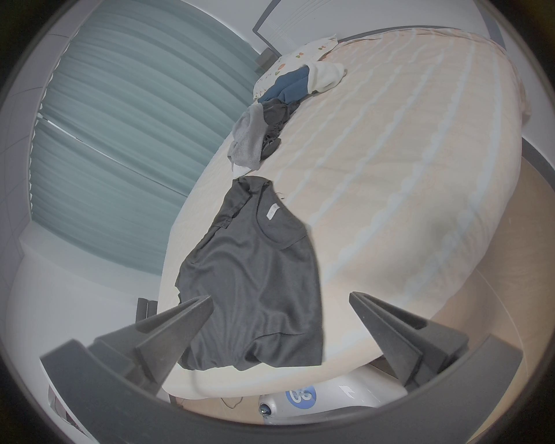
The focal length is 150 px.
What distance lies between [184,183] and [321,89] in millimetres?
1646

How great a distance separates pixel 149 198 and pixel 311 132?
1895 mm

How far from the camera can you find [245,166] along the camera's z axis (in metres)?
0.41

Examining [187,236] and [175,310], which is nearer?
[175,310]

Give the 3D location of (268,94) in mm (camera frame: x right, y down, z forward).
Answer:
(-28, -430, 407)

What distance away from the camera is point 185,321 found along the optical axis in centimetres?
6.0

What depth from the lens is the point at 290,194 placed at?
28.0 cm

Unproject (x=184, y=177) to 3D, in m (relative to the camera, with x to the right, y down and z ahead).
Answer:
(-1.022, -0.490, 1.456)

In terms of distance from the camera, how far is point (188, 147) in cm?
129.0

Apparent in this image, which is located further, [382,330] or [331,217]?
[331,217]

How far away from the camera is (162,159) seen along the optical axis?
1.24 m

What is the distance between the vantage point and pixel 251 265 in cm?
27.1

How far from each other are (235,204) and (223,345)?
12.97 inches

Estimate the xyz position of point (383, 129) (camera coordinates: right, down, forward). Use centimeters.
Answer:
(16.9, -14.7, 18.2)

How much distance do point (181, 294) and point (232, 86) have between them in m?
1.70

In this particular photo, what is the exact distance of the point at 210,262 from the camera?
15.57 inches

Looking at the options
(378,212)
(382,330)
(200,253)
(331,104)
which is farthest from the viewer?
(200,253)

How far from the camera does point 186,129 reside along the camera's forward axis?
3.871 ft

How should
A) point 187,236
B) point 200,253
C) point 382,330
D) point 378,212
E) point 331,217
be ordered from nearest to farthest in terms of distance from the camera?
point 382,330 → point 378,212 → point 331,217 → point 200,253 → point 187,236

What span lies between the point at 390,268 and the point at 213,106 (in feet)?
5.63

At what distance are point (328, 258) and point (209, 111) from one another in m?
1.66

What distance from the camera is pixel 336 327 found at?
0.463 feet

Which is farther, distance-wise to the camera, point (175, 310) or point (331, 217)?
point (331, 217)
